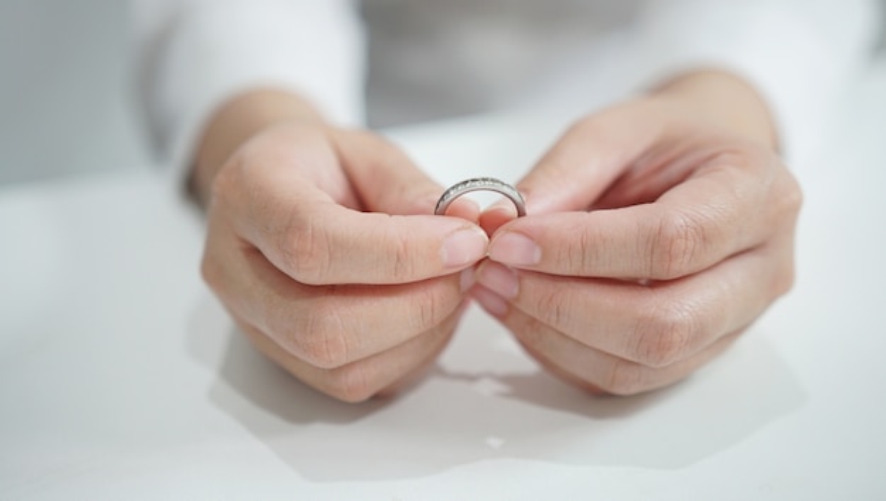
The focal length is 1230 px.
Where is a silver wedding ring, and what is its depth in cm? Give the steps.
Location: (480, 187)
Edges: (440, 197), (518, 193)
Size in pixels = √((518 − 440)² + (197 − 193)²) = 78 px
Actual size ≈ 1.8 cm
Distance from the camera = focal length × actual size ÷ size in pixels = 1230 × 1.8 ÷ 78 = 28.4 cm
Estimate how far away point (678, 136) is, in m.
0.325
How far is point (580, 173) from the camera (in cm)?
30.9
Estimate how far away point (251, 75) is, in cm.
41.0
